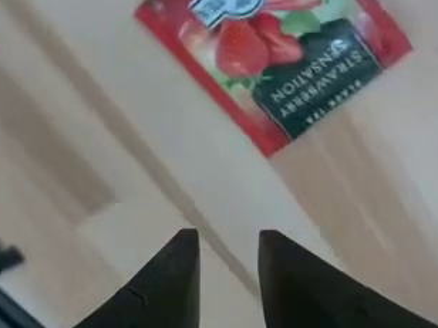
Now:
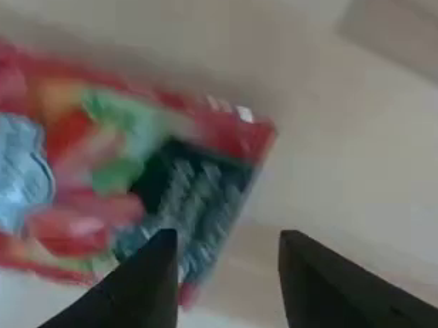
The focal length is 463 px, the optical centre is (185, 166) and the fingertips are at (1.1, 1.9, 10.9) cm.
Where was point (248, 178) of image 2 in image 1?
[372, 77]
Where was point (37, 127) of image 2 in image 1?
out of view
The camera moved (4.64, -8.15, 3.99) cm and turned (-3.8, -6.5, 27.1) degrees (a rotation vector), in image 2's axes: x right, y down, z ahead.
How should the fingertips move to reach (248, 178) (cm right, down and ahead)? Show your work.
In image 1: (372, 77)
Lens distortion: small
Corrected for the turn = (372, 77) rotated by (3.8, 6.5, -27.1) degrees = (365, -53)
Parallax in y = -53 − 178 = -231 px
Pixels from centre = -53 − 166 = -219 px
Depth = (focal length × move down − pixels from centre × move ahead) ÷ parallax = (463 × (-8.15) − (-219) × 3.99) ÷ (-231) = (-3773.45 − (-873.81)) ÷ (-231) = -2899.64 ÷ (-231) = 12.6 cm
Right of the camera = (x − centre x) × depth ÷ focal length = (248 − 185) × 12.6 ÷ 463 = 1.7 cm
Down from the camera = (y − centre y) × depth ÷ focal length = (178 − 166) × 12.6 ÷ 463 = 0.3 cm
From the fingertips = (right, down, depth) − fingertips = (1.7, 0.3, 12.6) − (1.1, 1.9, 10.9) = (0.6, -1.6, 1.7) cm
Between the fingers? no
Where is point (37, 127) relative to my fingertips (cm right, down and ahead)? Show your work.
In image 1: out of view, so can't triangulate
Depth by eye ≈ 11.0 cm
Right of the camera = (x − centre x) × depth ÷ focal length = (37 − 185) × 11.0 ÷ 463 = -3.5 cm
Down from the camera = (y − centre y) × depth ÷ focal length = (127 − 166) × 11.0 ÷ 463 = -0.9 cm
From the fingertips = (right, down, depth) − fingertips = (-3.5, -0.9, 11.0) − (1.1, 1.9, 10.9) = (-4.6, -2.8, 0.1) cm
Between the fingers? no
